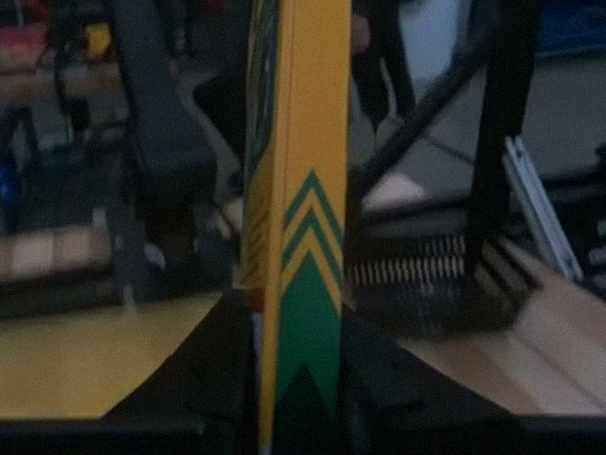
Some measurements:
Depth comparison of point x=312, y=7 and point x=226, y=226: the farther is point x=226, y=226.
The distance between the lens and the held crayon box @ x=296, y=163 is 7.5 cm.
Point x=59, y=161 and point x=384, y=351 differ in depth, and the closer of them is point x=384, y=351.
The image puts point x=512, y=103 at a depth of 57.4 cm.
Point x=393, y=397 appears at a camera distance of 6.5 cm.
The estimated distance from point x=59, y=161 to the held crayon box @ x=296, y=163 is 295.6 cm.
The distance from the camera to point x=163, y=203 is 47.1 cm.
